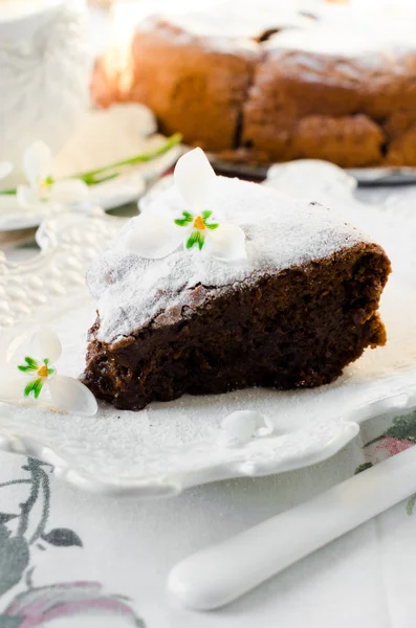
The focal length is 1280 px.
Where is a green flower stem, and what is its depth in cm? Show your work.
Location: (131, 160)
Edge pixels: (71, 178), (181, 140)
Size in pixels = √((181 - 71)² + (178 - 140)²) = 116 px
Actual size ≈ 5.7 cm
Distance = focal length · actual size / size in pixels = 1280 · 5.7 / 116 = 62.9 cm
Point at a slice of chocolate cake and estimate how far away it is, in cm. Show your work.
Location: (230, 295)
Edge pixels: (95, 322), (389, 266)
Size in pixels = √((389 - 95)² + (322 - 266)²) = 299 px
Actual size ≈ 9.9 cm
Distance = focal length · actual size / size in pixels = 1280 · 9.9 / 299 = 42.4 cm
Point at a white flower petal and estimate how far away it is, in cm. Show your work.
Location: (195, 180)
Edge pixels: (191, 151), (200, 210)
Size in pixels = √((200 - 191)² + (210 - 151)²) = 60 px
Actual size ≈ 2.0 cm
Distance = focal length · actual size / size in pixels = 1280 · 2.0 / 60 = 42.7 cm
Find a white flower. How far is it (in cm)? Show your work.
Location: (191, 220)
Edge pixels: (150, 259), (216, 176)
Size in pixels = √((216 - 150)² + (259 - 176)²) = 106 px
Actual size ≈ 3.5 cm
Distance = focal length · actual size / size in pixels = 1280 · 3.5 / 106 = 42.3 cm
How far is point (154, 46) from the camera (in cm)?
64.8
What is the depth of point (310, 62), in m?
0.612
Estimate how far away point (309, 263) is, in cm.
41.8
